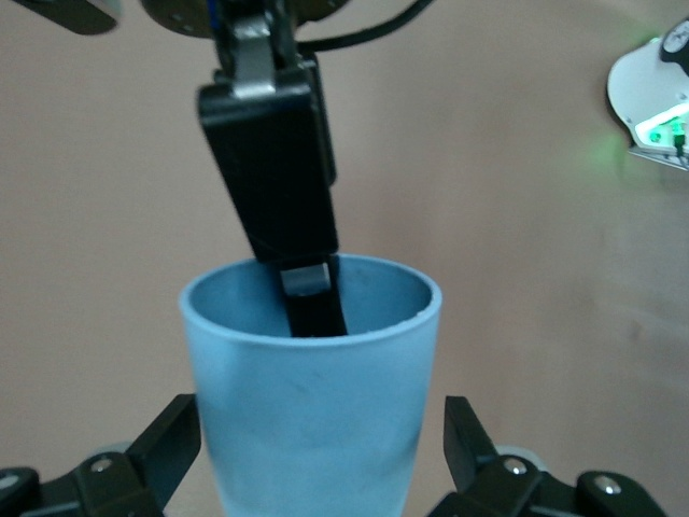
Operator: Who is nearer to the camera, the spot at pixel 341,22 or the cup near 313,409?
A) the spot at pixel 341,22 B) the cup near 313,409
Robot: B)
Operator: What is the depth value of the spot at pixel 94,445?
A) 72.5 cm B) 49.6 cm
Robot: B)
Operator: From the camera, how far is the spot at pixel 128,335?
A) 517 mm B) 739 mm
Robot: A)
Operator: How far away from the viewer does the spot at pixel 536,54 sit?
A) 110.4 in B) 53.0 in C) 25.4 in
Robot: C)
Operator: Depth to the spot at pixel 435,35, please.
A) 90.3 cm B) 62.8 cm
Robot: B)
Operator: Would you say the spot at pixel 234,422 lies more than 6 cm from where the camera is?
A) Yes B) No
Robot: A)
